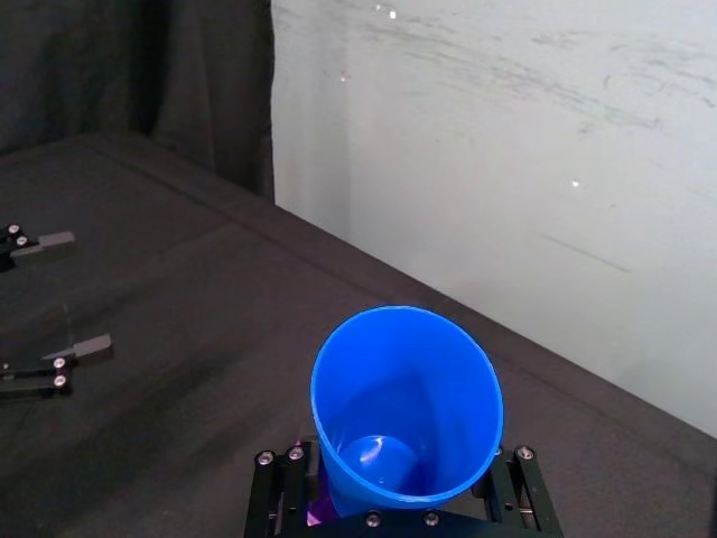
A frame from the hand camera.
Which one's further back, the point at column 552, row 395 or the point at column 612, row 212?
The point at column 612, row 212.
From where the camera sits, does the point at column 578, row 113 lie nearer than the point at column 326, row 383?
No.
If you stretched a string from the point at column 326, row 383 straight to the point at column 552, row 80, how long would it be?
About 0.524 m.
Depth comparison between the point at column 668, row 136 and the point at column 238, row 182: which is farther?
The point at column 238, row 182.
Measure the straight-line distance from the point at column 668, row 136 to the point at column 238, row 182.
About 0.640 m.
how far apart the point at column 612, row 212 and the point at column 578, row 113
About 0.133 m.
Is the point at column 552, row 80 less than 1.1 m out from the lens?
Yes.
